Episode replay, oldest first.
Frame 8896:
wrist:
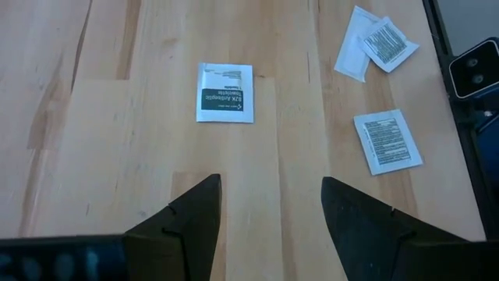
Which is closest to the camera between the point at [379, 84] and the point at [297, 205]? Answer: The point at [297, 205]
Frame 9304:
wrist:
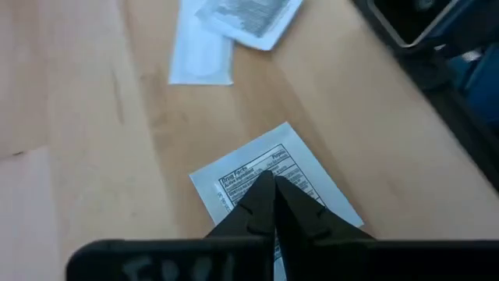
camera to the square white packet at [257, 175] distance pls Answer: Around 0.107 meters
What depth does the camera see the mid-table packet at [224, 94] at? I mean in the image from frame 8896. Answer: Around 0.225 meters
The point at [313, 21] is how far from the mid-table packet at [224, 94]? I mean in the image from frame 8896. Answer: Around 0.130 meters
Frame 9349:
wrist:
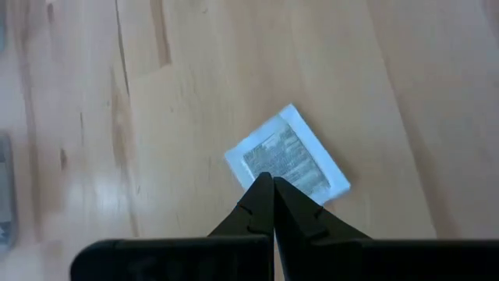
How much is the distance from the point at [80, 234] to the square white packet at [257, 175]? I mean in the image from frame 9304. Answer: Around 0.073 meters
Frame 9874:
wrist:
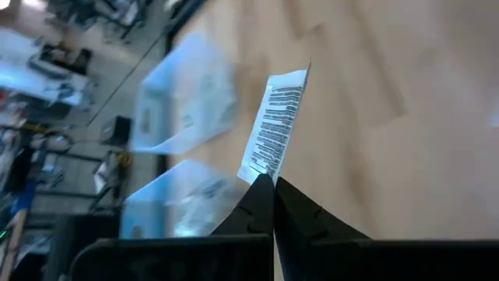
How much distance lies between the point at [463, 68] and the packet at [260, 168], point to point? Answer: Around 0.192 meters
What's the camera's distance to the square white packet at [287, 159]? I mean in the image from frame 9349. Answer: Around 0.146 meters
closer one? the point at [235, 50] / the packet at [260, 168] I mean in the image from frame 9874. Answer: The packet at [260, 168]
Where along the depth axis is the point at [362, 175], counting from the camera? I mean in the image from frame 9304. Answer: Around 0.110 meters
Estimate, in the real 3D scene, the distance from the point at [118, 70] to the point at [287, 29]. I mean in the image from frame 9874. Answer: Around 4.068 meters
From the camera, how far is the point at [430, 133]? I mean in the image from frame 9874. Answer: Around 0.200 meters
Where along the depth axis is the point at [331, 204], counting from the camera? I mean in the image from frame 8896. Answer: Around 0.096 meters
